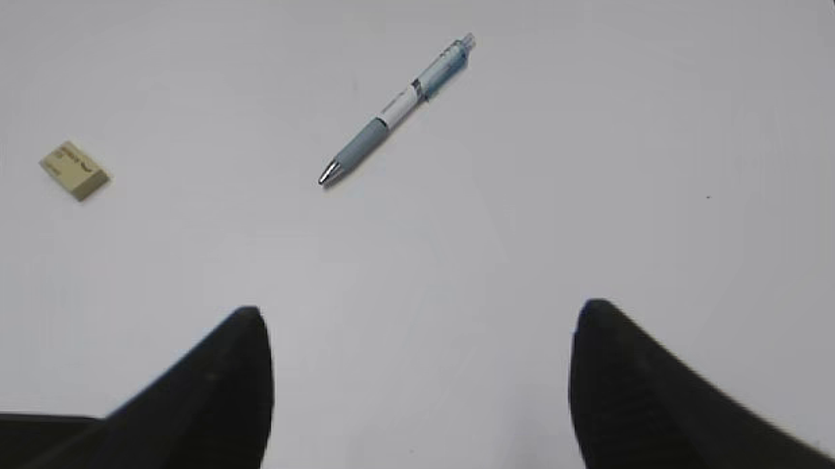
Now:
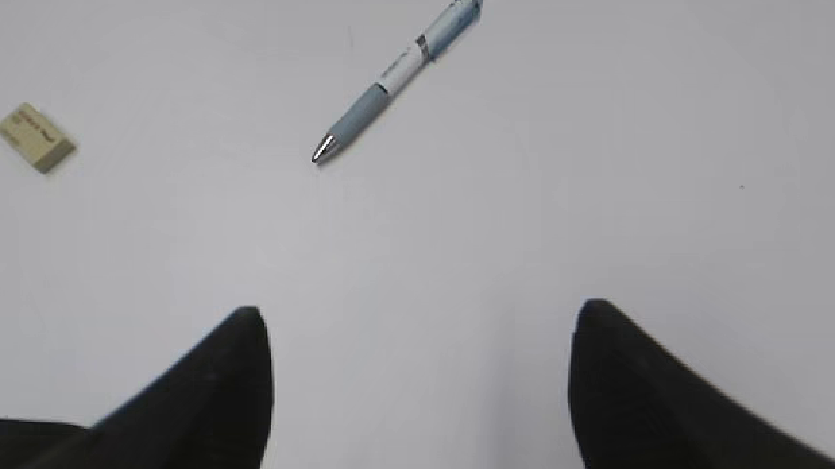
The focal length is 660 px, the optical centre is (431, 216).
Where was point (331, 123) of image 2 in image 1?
[336, 153]
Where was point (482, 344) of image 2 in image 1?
[476, 338]
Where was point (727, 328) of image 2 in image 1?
[705, 319]
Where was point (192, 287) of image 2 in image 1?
[208, 294]
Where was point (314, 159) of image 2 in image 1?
[320, 182]
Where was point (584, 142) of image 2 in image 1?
[563, 163]
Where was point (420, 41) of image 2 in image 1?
[415, 83]
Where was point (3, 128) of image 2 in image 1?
[46, 162]
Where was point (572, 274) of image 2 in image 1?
[557, 275]
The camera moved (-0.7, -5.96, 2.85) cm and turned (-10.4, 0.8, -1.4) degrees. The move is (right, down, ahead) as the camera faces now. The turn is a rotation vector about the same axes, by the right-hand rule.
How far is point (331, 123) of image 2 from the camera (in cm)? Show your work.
Match in image 1: (336, 153)
Lens distortion: small
With the camera's turn undone = (336, 153) rotated by (10.4, -0.8, 1.4) degrees = (326, 26)
Disparity in y = 26 − 123 = -97 px
Pixels from centre = 26 − 216 = -190 px
Depth = (focal length × move down − pixels from centre × move ahead) / disparity = (660 × (-5.96) − (-190) × 2.85) / (-97) = (-3933.6 − (-541.5)) / (-97) = -3392.1 / (-97) = 35.0 cm
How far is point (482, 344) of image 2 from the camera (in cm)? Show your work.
Match in image 1: (476, 338)
Lens distortion: small
With the camera's turn undone = (476, 338) rotated by (10.4, -0.8, 1.4) degrees = (465, 218)
Disparity in y = 218 − 344 = -126 px
Pixels from centre = 218 − 216 = 2 px
Depth = (focal length × move down − pixels from centre × move ahead) / disparity = (660 × (-5.96) − 2 × 2.85) / (-126) = (-3933.6 − 5.7) / (-126) = -3939.3 / (-126) = 31.3 cm
